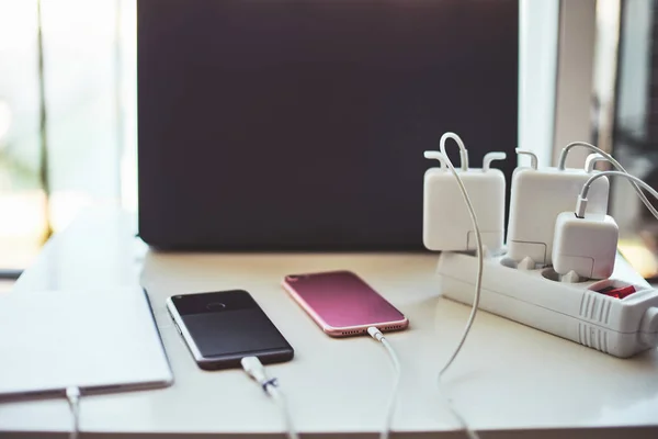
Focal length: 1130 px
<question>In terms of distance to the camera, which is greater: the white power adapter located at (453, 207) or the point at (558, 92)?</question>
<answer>The point at (558, 92)</answer>
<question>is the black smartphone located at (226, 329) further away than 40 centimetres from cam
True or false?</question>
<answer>True</answer>
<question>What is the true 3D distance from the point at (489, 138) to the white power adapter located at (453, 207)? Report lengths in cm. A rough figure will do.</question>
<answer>17 centimetres</answer>
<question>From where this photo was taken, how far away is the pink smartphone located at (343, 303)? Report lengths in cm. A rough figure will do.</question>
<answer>93 centimetres</answer>
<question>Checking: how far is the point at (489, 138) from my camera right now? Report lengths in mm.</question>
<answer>1089 millimetres</answer>
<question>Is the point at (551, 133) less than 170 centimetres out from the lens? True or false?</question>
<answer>True</answer>
